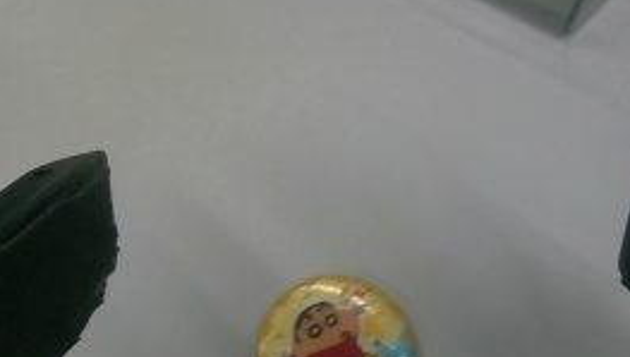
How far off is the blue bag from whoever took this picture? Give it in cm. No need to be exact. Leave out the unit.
not in this picture
